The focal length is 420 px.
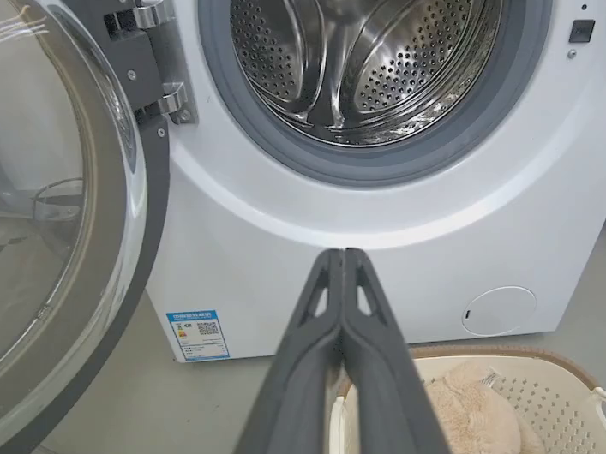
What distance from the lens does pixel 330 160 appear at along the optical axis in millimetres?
497

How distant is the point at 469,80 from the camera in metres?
0.476

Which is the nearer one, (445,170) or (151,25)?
(151,25)

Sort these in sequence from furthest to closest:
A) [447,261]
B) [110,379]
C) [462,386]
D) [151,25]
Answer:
[110,379]
[447,261]
[462,386]
[151,25]

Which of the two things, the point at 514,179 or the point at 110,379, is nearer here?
the point at 514,179

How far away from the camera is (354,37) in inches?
29.76

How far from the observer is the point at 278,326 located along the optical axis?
24.57 inches

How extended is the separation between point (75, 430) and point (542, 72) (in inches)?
30.81

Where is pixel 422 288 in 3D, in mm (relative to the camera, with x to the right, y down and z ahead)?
(167, 87, 580)

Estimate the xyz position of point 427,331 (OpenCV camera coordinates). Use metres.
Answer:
(0.192, 0.163, 0.635)

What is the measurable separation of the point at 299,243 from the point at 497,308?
1.059 feet

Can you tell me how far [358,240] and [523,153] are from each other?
22.6 centimetres

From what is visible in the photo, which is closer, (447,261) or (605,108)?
(605,108)

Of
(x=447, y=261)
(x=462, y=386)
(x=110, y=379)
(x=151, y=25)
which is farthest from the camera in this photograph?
(x=110, y=379)

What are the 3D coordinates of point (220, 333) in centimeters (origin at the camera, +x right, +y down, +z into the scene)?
(-12.1, 15.8, 63.4)

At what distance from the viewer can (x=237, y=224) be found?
0.517 metres

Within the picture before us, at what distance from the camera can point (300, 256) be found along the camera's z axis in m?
0.544

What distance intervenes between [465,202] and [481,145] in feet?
0.250

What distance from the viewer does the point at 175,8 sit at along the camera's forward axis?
0.404 m

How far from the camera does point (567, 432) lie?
1.515 ft

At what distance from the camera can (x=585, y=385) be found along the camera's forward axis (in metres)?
0.434

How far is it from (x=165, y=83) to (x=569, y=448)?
1.988ft

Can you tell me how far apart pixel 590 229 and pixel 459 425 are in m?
0.311
